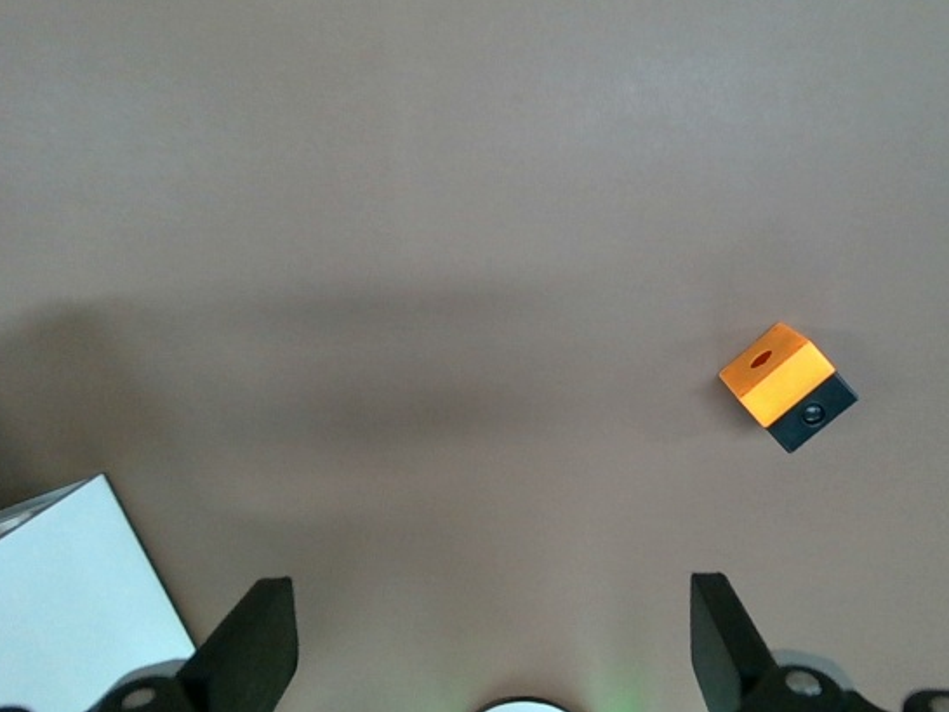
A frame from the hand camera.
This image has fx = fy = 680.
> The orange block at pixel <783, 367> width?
Approx. 70 mm
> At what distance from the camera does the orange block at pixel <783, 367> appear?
Approx. 528 mm
